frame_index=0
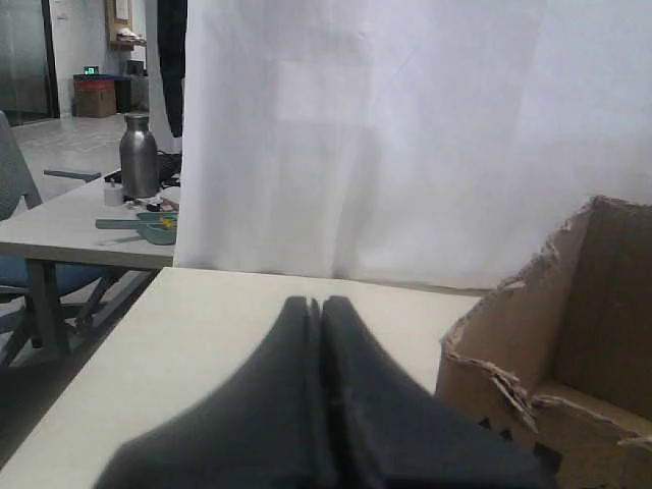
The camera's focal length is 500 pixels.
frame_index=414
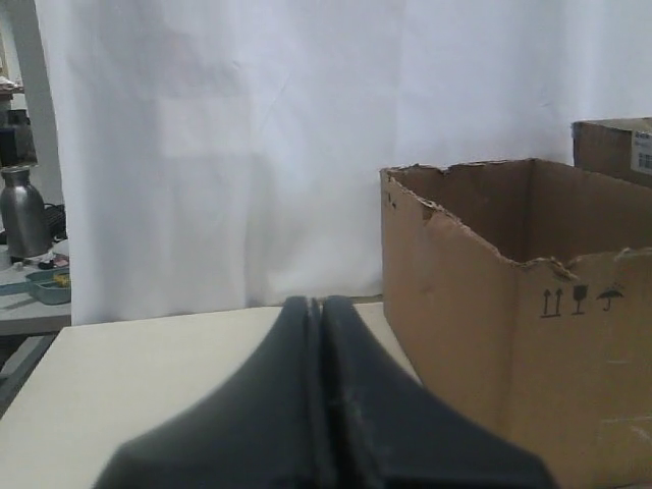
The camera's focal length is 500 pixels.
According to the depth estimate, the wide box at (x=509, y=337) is thirty-four centimetres from the camera.
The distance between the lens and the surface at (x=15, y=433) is forty-nine centimetres.
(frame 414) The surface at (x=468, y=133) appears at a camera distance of seventy-one centimetres.
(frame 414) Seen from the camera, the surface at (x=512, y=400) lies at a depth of thirty-six centimetres.
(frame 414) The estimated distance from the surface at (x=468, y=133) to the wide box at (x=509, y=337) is forty-three centimetres.
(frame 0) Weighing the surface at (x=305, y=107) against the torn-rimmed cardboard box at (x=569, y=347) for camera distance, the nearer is the torn-rimmed cardboard box at (x=569, y=347).
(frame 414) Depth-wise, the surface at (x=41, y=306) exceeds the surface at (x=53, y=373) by nineteen centimetres.
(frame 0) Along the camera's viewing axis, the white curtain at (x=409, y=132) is sixty-six centimetres out.
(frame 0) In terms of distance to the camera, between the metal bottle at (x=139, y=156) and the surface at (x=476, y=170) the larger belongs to the metal bottle at (x=139, y=156).
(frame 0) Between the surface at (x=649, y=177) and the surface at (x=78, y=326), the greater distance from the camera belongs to the surface at (x=78, y=326).
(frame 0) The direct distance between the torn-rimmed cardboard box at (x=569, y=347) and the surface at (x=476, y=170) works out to twenty-seven centimetres.
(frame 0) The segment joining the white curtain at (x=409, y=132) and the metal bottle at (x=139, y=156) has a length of sixty-five centimetres.
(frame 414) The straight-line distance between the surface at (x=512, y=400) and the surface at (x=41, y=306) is seventy-one centimetres.
